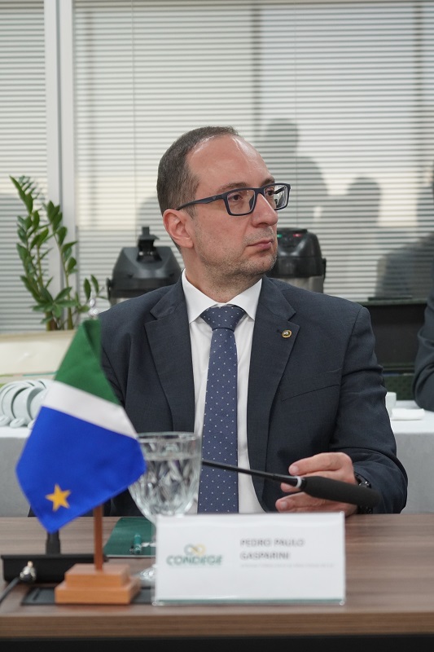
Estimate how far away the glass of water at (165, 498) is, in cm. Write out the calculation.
Edges: (174, 432), (143, 585)
Physical size ≈ 18.4 cm
Size in the image = sqrt((174 - 143)^2 + (585 - 432)^2) = 156 px
Focal length ≈ 1910 px
Distance from the camera = focal length * physical size / size in the image = 1910 * 18.4 / 156 = 225.3 cm
